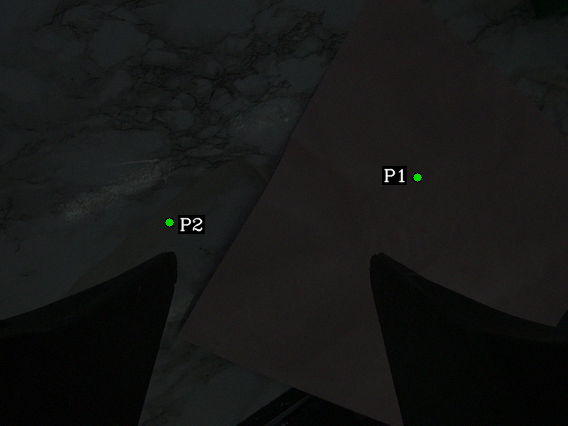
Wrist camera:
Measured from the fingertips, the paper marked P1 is 406 mm away.
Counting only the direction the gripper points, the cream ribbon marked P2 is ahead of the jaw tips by 162 mm.
